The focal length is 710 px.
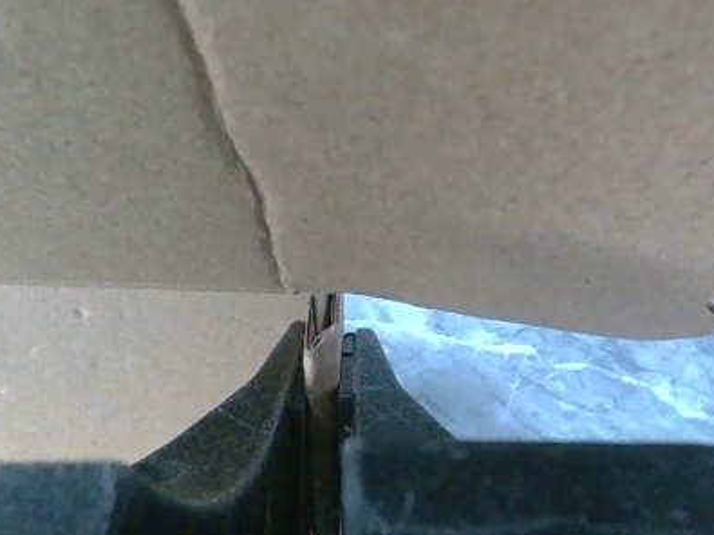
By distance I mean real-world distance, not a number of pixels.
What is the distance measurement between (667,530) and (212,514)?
29 mm

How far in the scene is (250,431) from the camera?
0.293 ft

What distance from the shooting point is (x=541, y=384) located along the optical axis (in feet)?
0.668

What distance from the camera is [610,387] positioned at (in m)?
0.196

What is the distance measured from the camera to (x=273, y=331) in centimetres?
16.2

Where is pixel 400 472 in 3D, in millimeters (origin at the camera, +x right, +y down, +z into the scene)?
(2, 10, 37)

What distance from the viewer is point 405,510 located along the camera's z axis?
0.035 meters

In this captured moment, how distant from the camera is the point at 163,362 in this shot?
0.168 metres

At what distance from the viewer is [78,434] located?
6.96 inches

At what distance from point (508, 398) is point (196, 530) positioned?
0.563 feet

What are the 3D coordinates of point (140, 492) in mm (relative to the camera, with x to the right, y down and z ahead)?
(-11, 12, 37)

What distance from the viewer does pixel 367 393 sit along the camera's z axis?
103mm

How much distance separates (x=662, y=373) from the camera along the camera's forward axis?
0.624 ft

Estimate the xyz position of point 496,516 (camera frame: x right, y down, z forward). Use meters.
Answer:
(0.007, 0.012, 0.035)
